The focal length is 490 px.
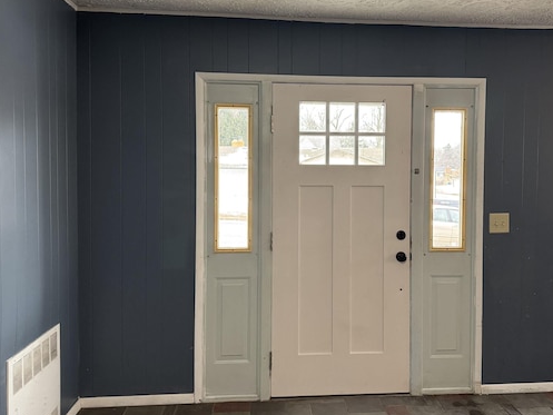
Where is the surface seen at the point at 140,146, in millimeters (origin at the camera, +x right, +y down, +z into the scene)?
(-840, -382, 3103)

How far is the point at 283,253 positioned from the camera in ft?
10.5

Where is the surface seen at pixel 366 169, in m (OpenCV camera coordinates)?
(0.59, -0.25, 3.17)

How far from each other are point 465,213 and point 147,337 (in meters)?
2.22

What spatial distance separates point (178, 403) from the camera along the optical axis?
320 centimetres

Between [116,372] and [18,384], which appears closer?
[18,384]

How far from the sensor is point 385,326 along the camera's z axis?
324 cm

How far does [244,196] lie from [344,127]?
0.79 meters

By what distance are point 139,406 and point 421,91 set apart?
269 cm

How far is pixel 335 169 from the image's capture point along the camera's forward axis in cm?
316

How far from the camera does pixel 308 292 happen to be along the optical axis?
322 centimetres

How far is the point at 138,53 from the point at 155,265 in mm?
1319

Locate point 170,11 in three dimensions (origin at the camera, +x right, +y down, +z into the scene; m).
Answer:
(-0.65, -1.21, 3.04)

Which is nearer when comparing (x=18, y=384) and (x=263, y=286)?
(x=18, y=384)

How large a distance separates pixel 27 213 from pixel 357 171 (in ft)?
6.18

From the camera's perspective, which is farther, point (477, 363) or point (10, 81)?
point (477, 363)

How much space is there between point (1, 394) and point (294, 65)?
7.63ft

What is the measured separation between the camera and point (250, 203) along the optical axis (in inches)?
125

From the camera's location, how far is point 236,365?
3221 millimetres

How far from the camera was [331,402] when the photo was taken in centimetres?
317

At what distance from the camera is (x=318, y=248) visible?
321 centimetres
